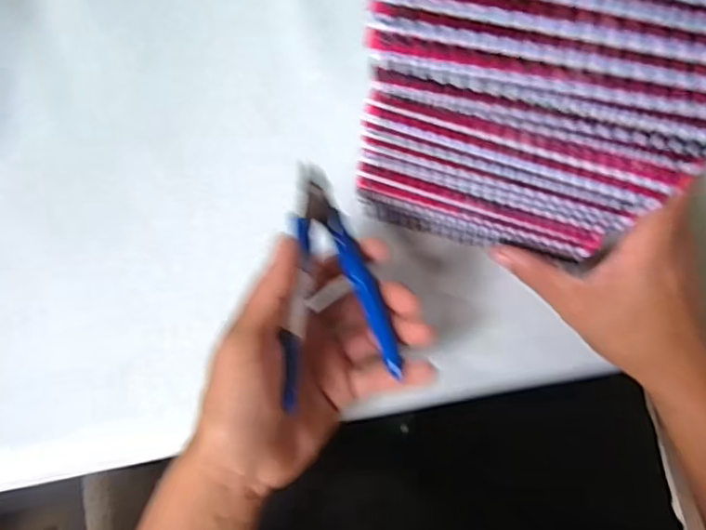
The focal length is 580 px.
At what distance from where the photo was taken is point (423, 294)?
34.0cm

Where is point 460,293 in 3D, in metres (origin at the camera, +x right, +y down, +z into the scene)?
(0.063, 0.017, 0.341)

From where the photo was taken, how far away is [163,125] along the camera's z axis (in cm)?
37.3

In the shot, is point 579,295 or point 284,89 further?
point 284,89

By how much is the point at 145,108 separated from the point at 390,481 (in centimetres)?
31.3

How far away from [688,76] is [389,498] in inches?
13.77

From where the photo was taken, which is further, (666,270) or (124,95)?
(124,95)

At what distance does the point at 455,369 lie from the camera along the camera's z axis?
0.334m

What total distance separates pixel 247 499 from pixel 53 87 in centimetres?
29.0

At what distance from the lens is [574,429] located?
432mm

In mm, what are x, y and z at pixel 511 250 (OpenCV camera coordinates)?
(87, -8, 317)

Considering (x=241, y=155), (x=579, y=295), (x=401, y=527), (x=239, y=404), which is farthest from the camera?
(x=401, y=527)

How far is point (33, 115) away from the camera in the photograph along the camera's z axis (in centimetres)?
37.6

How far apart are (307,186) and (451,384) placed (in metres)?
0.140

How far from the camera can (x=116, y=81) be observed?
1.244ft

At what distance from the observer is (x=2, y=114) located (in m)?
0.379

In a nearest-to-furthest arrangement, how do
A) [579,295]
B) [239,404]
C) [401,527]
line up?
1. [239,404]
2. [579,295]
3. [401,527]

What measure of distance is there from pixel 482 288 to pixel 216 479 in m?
0.180

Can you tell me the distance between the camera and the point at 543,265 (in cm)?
31.0

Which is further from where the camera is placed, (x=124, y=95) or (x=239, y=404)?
(x=124, y=95)

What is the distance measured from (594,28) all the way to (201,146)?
0.876 feet

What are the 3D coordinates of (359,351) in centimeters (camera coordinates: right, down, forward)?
(0.4, 4.6, 31.1)

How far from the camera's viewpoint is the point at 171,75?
14.86 inches
